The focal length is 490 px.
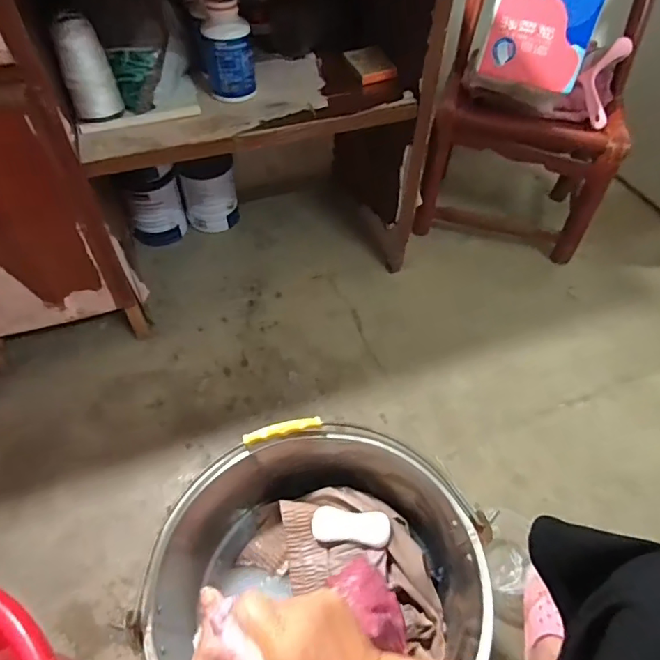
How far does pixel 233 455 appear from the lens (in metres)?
0.560

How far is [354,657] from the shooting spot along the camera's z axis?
31.4cm

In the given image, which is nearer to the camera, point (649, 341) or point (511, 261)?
point (649, 341)

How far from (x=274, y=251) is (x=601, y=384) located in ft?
2.469

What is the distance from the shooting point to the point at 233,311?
1.077 m

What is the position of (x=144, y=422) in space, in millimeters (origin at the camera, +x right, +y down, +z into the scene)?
(-344, 172, 920)

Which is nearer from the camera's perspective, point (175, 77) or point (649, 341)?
point (175, 77)

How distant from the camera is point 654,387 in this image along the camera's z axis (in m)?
0.927

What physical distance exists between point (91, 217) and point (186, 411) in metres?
0.377

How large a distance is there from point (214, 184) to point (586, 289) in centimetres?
87.6

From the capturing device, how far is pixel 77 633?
71.1 centimetres

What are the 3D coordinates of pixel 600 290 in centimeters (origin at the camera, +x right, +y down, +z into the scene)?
(60.5, -8.7, 110.1)

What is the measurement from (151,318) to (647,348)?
102.3cm

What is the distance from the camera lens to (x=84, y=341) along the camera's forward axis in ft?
3.271

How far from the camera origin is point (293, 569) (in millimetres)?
572

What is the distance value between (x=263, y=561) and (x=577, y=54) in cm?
95.3

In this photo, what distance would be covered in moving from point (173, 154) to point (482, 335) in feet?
2.305

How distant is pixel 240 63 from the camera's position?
77.2 cm

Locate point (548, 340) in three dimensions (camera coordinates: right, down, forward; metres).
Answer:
(0.459, 0.022, 1.035)

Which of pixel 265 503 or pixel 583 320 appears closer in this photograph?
pixel 265 503

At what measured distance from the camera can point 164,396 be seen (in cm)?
94.6

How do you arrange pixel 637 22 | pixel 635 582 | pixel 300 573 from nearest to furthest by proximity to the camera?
pixel 635 582 → pixel 300 573 → pixel 637 22

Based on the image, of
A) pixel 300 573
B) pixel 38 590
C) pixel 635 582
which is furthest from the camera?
pixel 38 590
